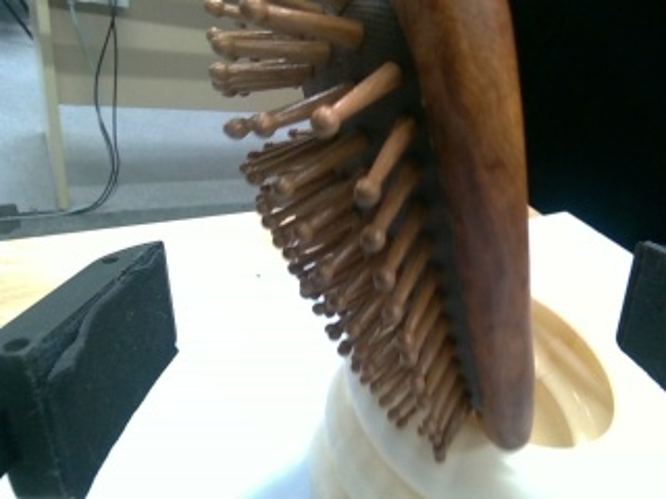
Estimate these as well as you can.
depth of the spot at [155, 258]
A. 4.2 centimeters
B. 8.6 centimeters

B

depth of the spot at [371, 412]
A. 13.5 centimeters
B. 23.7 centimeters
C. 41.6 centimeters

A

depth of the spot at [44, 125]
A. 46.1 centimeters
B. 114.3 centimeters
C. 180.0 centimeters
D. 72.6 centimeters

C

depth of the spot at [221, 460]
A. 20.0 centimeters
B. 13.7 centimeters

A

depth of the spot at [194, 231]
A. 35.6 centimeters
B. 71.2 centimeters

A

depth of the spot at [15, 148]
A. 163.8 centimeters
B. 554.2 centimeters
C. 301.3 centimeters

A

